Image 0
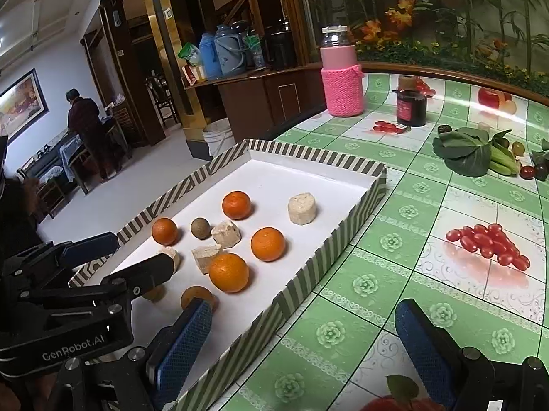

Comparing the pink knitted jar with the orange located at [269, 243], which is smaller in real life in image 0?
orange
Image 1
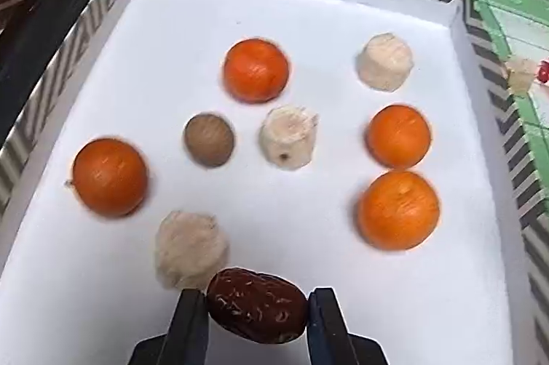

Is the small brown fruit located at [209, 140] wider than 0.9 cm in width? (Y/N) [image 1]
Y.
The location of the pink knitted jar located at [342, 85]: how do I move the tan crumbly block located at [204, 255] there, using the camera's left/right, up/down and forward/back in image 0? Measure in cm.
right by 16.4, then up by 29.3, then forward by 19.3
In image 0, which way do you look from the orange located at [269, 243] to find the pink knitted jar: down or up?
up
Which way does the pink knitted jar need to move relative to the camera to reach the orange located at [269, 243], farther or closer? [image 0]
closer
